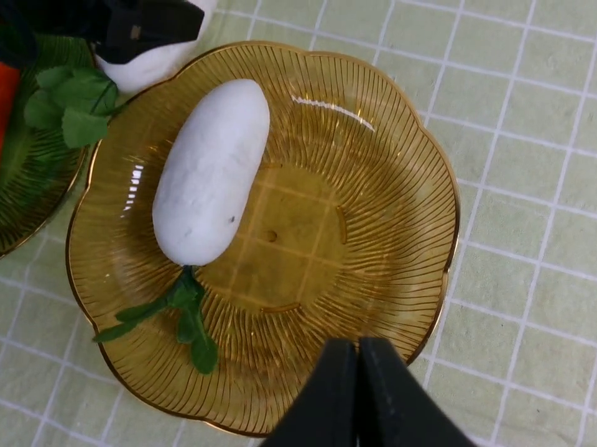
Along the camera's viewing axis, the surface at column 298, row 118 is 40.0 centimeters out.
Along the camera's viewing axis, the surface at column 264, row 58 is 38.8 centimeters out.
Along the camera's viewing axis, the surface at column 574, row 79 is 37.9 centimeters out.
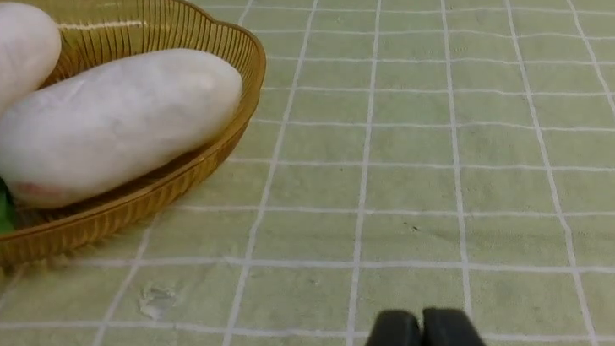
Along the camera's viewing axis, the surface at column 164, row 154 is 37.4 centimeters out.
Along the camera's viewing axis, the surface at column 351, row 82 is 47.8 centimeters out.
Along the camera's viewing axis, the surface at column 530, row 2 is 56.5 centimeters out.
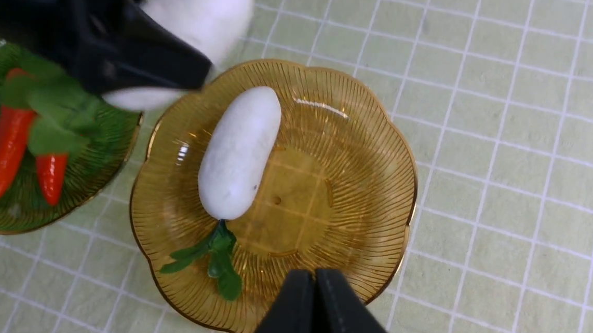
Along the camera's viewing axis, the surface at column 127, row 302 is 43.8 centimeters out.
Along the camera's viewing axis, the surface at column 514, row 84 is 44.9 centimeters out.
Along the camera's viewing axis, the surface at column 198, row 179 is 41.6 centimeters out.
